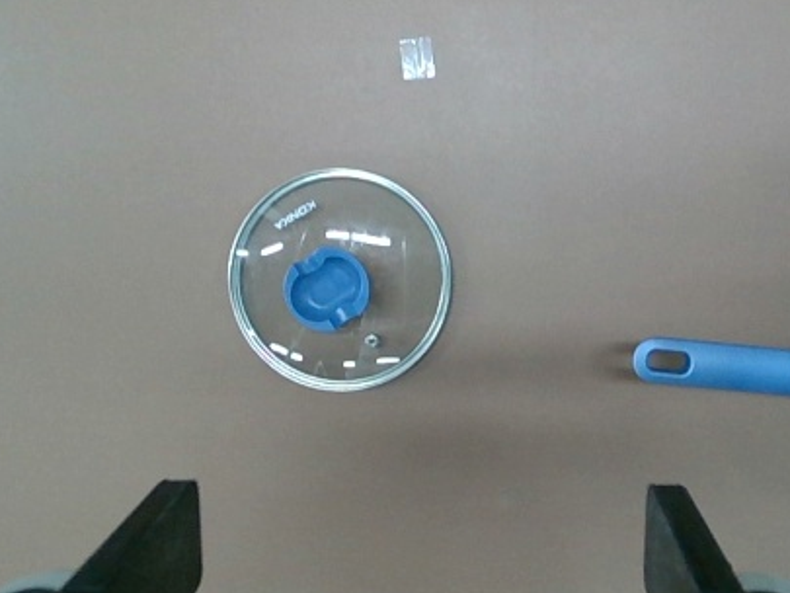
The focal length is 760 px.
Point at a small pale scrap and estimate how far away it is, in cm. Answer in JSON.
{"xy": [414, 49], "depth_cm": 58.0}
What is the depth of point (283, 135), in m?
0.587
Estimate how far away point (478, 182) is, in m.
0.584
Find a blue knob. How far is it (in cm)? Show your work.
Location: (326, 283)
Edges: (290, 311), (363, 269)
Size in the image = sqrt((363 - 290)**2 + (311 - 269)**2) = 84 px
Real size ~ 6.2 cm
Depth = focal length * real size / size in the image = 760 * 6.2 / 84 = 56.1 cm
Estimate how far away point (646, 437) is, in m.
0.590
